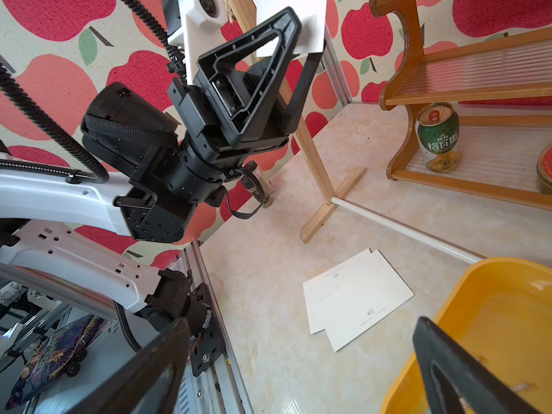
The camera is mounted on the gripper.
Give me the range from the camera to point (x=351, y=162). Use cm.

approx. 60.9 centimetres

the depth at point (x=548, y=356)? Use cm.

approx. 21.6 centimetres

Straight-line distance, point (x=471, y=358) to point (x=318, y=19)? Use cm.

approx. 17.1 centimetres

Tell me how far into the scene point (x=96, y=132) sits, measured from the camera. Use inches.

approx. 8.4 inches

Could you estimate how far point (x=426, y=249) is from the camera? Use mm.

approx. 356 millimetres

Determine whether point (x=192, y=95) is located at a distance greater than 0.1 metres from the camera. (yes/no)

yes

